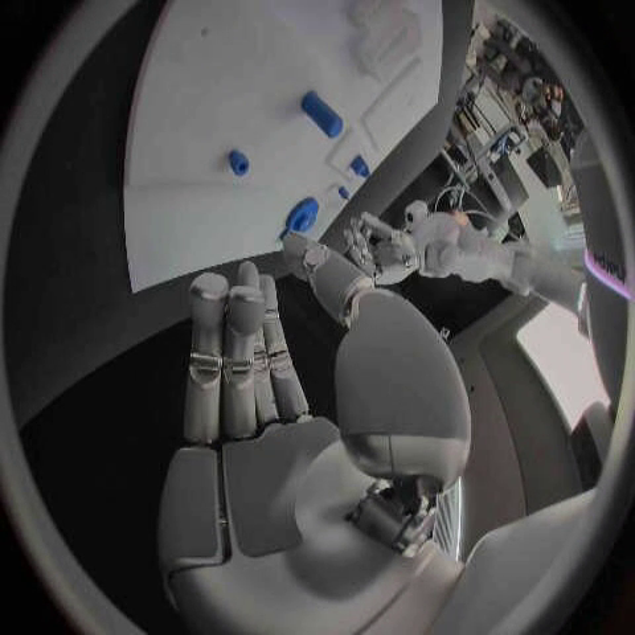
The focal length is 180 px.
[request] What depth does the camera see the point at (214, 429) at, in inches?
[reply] 2.9
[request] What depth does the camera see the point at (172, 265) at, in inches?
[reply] 6.4
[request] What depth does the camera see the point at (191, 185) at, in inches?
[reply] 4.4
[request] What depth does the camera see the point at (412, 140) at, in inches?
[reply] 11.7
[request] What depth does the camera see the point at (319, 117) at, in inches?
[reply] 4.2
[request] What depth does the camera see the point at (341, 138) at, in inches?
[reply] 7.4
